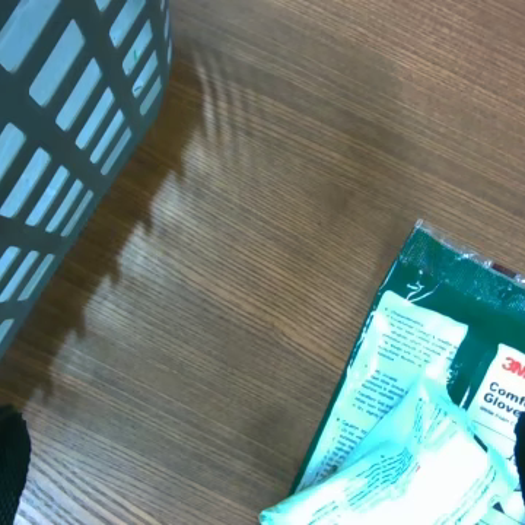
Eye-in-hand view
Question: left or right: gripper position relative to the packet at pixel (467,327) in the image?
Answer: Left.

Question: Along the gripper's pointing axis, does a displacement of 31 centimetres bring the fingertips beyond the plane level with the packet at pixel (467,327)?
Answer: Yes.

